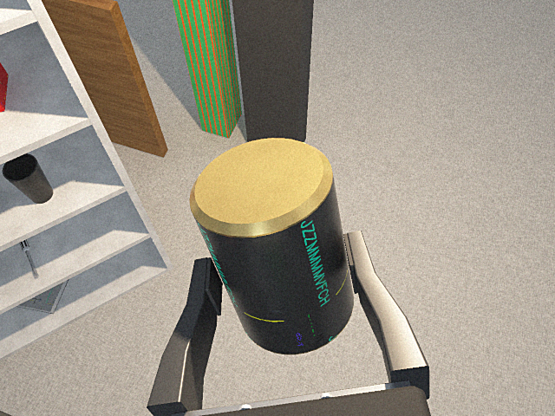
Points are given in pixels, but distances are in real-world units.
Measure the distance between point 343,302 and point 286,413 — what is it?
97 mm

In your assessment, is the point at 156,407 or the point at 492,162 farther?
the point at 492,162

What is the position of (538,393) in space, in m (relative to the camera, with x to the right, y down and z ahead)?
(0.709, 0.504, 1.342)

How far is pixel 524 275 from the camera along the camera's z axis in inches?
59.61

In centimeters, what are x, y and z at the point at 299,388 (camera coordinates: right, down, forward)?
(6.1, 49.8, 135.7)

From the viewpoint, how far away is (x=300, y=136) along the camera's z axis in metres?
1.671

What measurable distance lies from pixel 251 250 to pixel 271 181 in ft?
0.119

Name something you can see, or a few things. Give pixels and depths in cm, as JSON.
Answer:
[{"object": "can", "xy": [277, 242], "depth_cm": 22.6}]

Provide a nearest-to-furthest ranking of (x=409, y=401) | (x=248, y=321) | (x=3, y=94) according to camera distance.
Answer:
(x=409, y=401) → (x=248, y=321) → (x=3, y=94)

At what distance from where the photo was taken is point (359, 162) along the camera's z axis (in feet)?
5.690

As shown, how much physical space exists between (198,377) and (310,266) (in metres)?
0.076

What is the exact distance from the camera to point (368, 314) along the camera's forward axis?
9.48 inches

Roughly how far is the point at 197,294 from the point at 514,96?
193.4cm

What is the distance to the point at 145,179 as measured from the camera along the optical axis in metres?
1.711

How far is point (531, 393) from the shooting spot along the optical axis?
1.341m

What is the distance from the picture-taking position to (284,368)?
1384mm

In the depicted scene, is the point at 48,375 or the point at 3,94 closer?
the point at 3,94

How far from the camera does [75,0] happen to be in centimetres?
123.6
